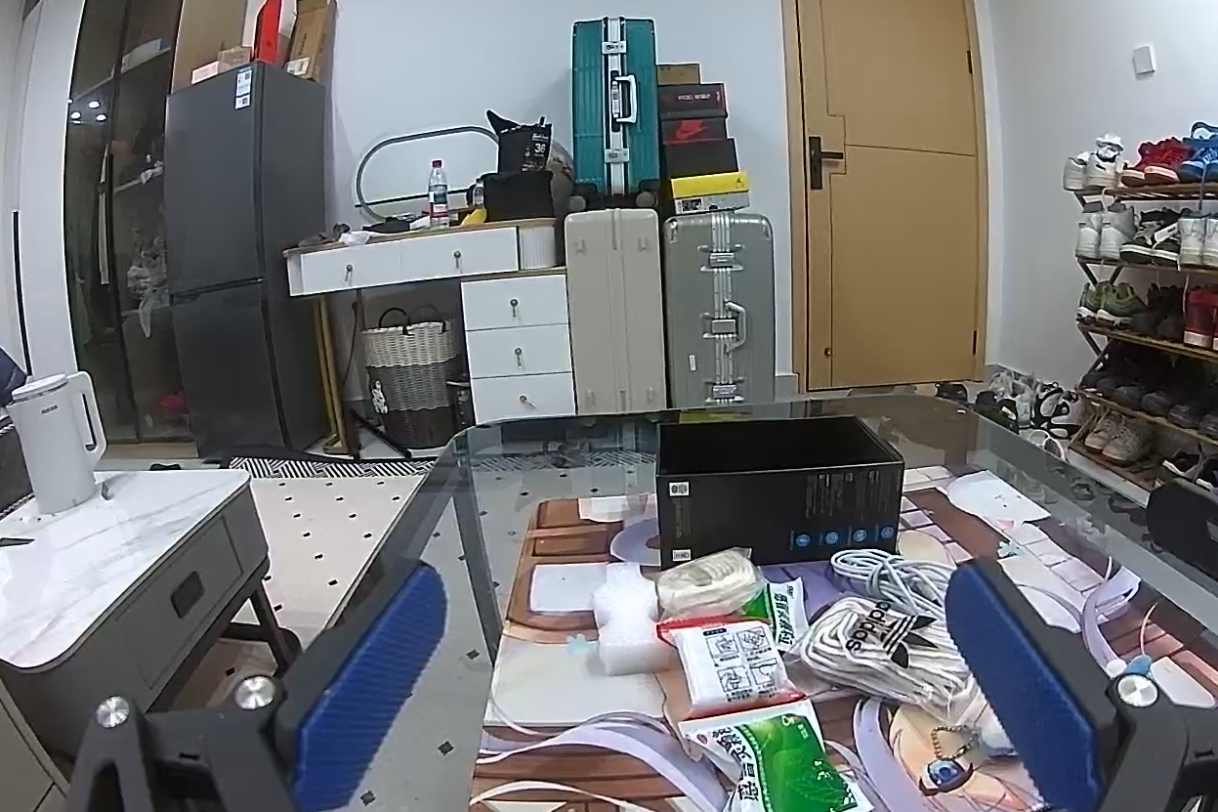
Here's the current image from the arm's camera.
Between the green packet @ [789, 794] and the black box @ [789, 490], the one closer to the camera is the green packet.
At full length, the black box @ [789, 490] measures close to 0.17 m.
